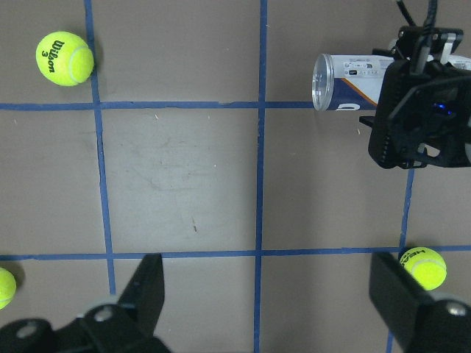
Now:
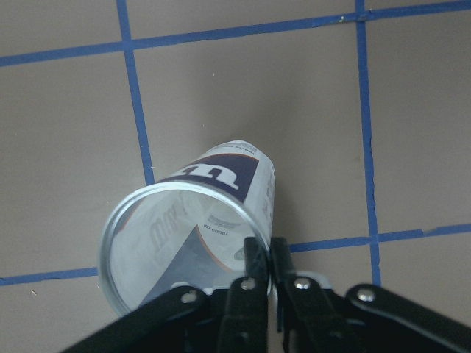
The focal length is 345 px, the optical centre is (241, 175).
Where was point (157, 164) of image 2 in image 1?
[270, 23]
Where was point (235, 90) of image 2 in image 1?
out of view
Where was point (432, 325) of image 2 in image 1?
on the gripper
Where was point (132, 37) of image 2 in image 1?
out of view
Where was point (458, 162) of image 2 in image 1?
out of view
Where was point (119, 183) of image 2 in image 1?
[239, 35]
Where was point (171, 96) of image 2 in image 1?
out of view
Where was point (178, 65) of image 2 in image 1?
out of view
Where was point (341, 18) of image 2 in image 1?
out of view
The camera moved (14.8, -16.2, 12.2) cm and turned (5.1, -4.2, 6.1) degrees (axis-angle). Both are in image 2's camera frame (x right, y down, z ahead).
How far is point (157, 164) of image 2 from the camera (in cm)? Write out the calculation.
In image 1: (270, 23)
Lens distortion: small
Corrected for the turn = (270, 23) rotated by (-5.1, 4.2, -6.1) degrees = (280, 54)
Parallax in x = 280 - 157 = 123 px
Pixels from centre = 280 - 241 = 39 px
Depth = (focal length * move right - pixels from centre * move ahead) / parallax = (345 * 14.8 - 39 * 12.2) / 123 = (5106 - 475.8) / 123 = 4630.2 / 123 = 37.6 cm
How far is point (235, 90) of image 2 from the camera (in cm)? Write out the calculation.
In image 1: out of view, so can't triangulate
Estimated depth ~ 36.4 cm
